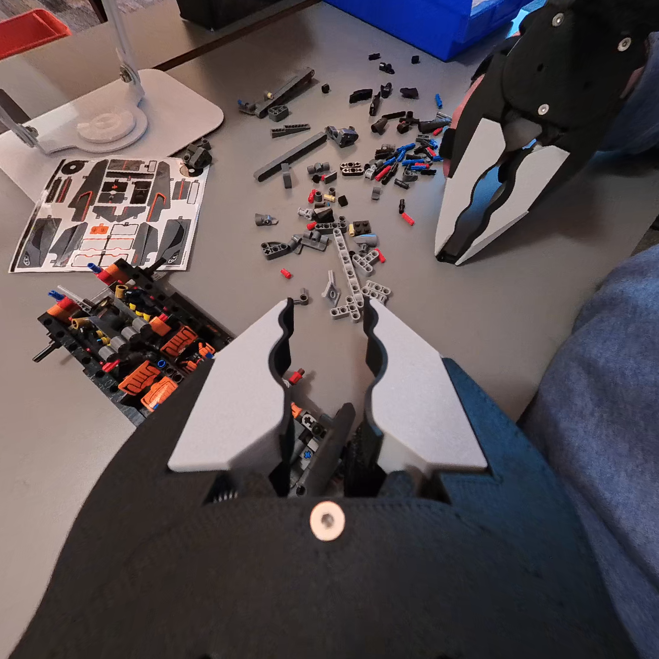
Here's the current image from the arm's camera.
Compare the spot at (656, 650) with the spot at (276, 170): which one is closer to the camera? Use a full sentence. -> Comparing the spot at (656, 650) with the spot at (276, 170), the nearer to the camera is the spot at (656, 650).
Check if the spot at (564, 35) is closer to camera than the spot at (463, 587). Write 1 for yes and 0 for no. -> 0
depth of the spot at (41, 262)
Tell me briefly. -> The depth of the spot at (41, 262) is 0.253 m.
